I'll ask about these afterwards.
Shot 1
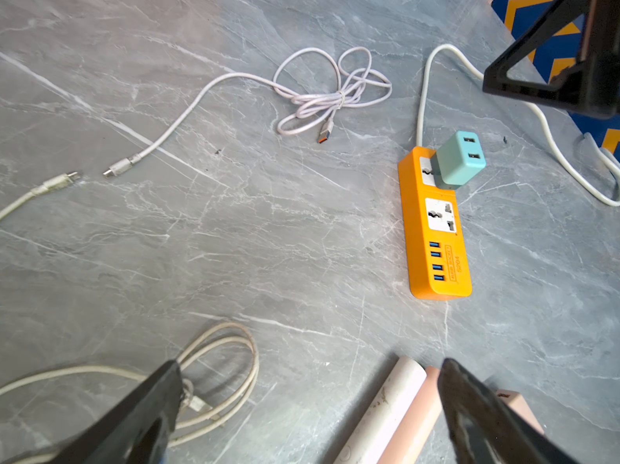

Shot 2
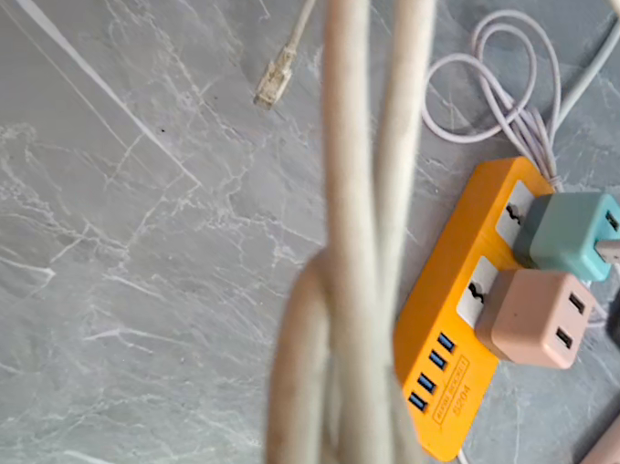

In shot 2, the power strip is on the right.
